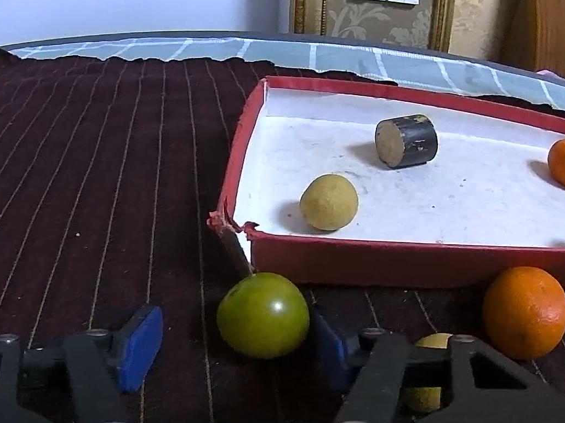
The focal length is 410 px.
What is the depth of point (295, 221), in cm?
21.5
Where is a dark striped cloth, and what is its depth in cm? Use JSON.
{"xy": [52, 207], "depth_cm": 23.3}
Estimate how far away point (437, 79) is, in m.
0.45
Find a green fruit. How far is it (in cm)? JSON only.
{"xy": [262, 318], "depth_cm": 13.7}
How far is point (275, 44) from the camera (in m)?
0.53
